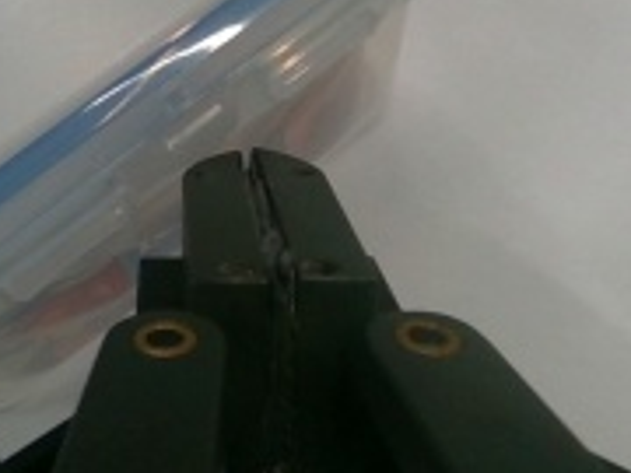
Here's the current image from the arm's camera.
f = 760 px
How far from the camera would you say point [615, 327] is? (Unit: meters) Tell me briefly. Point [615, 327] appears at a camera distance of 0.147m.
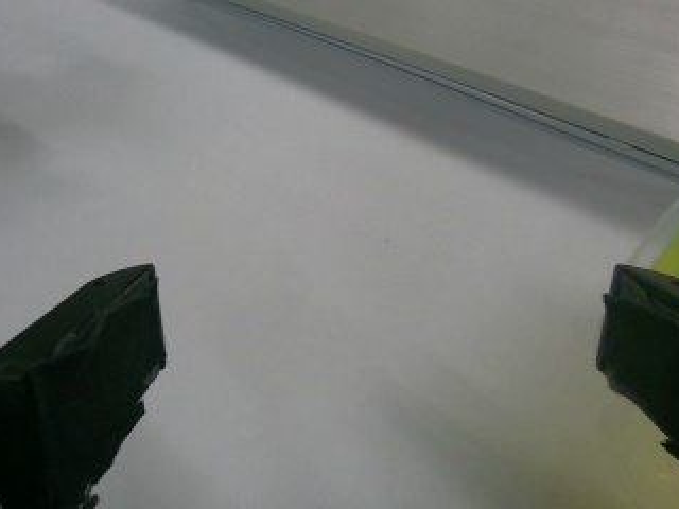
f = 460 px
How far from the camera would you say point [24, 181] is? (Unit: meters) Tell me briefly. Point [24, 181] appears at a camera distance of 0.250m.
